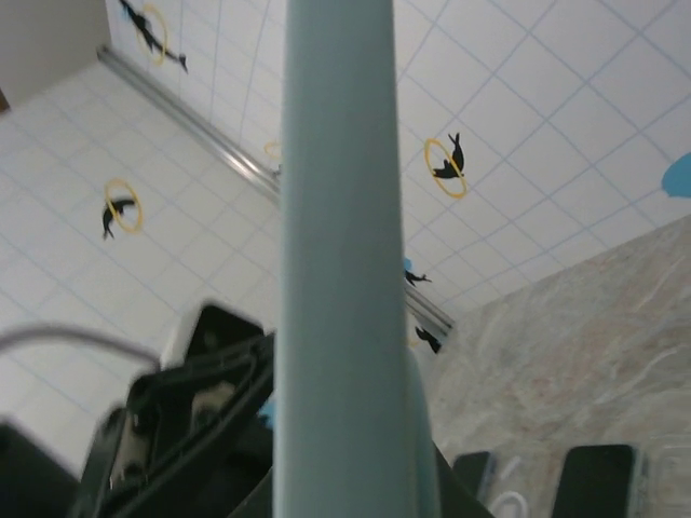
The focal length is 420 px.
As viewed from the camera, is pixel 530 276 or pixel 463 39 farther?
pixel 530 276

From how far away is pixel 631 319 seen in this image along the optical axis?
0.441 meters

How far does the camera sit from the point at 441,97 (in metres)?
0.570

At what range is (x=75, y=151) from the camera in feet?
2.634

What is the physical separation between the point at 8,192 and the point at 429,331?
2.788 feet

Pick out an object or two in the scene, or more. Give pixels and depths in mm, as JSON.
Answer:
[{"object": "case", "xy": [335, 216], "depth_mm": 50}]

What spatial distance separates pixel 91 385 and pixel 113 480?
666mm

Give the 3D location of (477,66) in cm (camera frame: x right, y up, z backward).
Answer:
(15.6, 23.5, -51.1)

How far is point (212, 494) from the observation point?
0.558 feet

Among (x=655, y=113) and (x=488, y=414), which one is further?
(x=488, y=414)

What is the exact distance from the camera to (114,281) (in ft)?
2.461

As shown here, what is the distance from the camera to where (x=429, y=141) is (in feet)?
2.070

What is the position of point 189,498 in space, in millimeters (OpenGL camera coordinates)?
(-49, -73, -129)

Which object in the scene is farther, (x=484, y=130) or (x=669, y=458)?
(x=484, y=130)

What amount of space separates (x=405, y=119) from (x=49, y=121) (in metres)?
0.688

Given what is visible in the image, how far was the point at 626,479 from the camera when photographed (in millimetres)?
313

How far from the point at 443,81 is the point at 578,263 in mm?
327

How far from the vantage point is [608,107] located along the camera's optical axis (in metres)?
0.463
